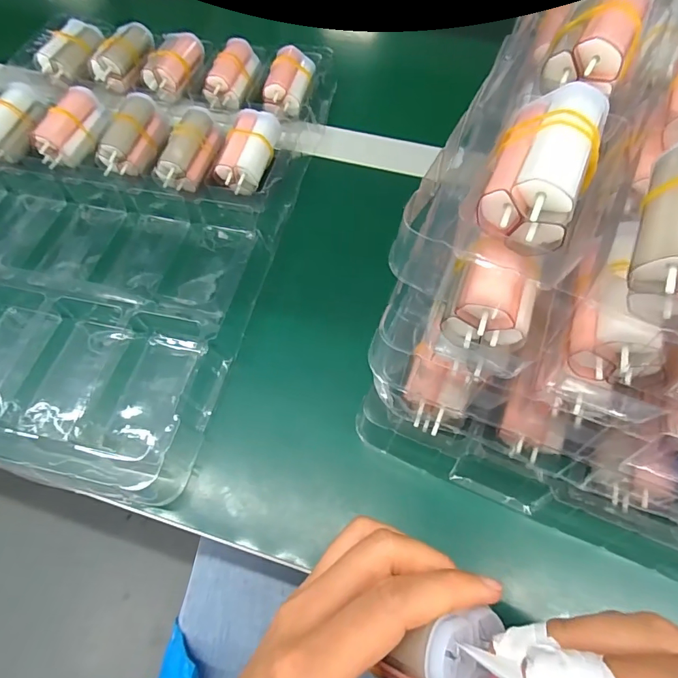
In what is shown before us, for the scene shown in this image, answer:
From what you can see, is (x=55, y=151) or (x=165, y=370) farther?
(x=55, y=151)

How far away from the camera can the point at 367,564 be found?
0.170 meters

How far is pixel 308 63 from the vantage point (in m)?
0.387

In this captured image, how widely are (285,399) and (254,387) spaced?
0.021 metres

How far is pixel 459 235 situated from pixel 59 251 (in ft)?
0.952

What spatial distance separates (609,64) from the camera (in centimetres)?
19.6

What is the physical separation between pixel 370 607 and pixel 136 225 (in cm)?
30.2

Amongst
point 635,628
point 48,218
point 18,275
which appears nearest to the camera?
point 635,628

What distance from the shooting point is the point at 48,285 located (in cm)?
29.8

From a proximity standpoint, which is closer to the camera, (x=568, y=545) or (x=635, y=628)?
(x=635, y=628)

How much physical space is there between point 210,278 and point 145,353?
6.7 centimetres

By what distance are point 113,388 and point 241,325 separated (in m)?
0.085

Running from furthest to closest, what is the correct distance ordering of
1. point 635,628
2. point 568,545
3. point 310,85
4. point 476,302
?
point 310,85 > point 568,545 > point 476,302 > point 635,628

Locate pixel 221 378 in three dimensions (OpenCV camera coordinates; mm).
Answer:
(-72, 24, 265)

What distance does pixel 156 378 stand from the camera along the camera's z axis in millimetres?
268

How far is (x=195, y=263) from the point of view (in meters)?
0.310

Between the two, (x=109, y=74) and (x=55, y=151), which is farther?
(x=109, y=74)

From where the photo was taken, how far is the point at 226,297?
292 mm

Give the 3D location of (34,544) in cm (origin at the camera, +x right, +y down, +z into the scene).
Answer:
(-57.8, 39.1, 82.2)

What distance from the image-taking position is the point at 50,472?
0.231 meters

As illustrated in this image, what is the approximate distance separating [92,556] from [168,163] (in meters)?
0.894

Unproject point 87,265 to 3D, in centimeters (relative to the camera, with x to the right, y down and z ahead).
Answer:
(-17.9, -5.2, 30.8)

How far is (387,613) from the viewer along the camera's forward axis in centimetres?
14.7
